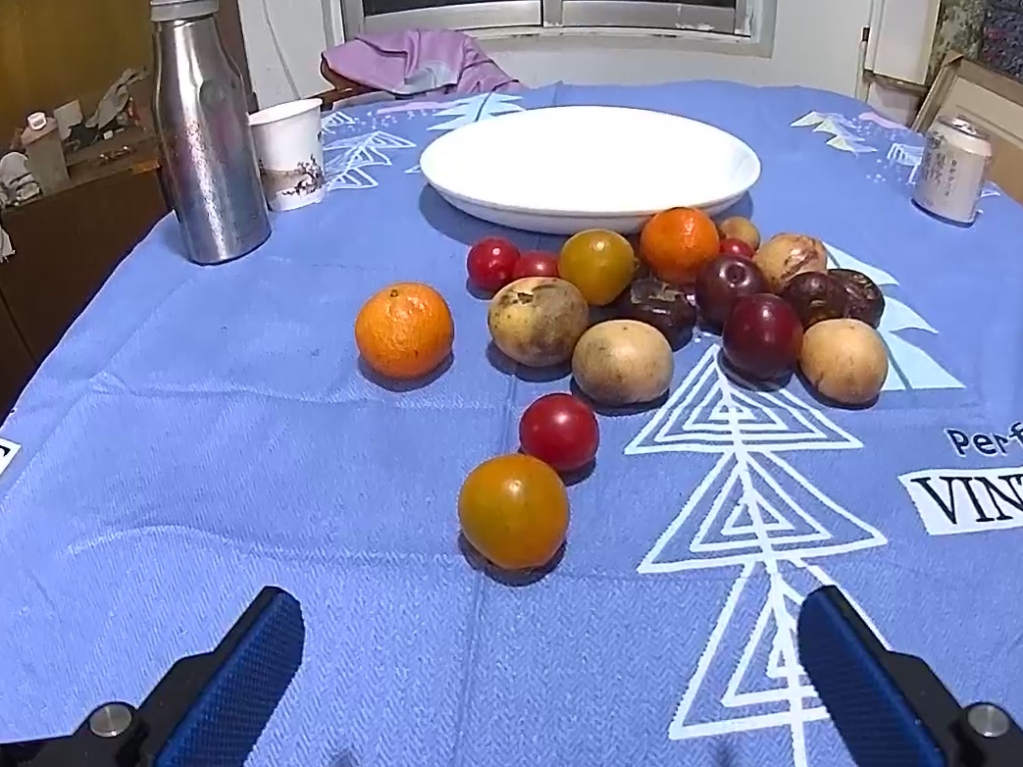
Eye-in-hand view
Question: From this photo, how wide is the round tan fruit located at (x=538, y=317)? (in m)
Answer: 0.045 metres

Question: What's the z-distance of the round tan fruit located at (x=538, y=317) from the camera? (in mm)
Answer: 263 millimetres

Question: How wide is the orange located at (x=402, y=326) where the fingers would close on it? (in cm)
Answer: 4.5 centimetres

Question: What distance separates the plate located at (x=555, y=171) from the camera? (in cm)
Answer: 46.1 centimetres

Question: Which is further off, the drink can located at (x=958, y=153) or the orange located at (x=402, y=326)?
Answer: The drink can

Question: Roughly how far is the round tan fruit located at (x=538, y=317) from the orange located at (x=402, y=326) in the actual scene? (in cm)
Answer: 6.1 centimetres

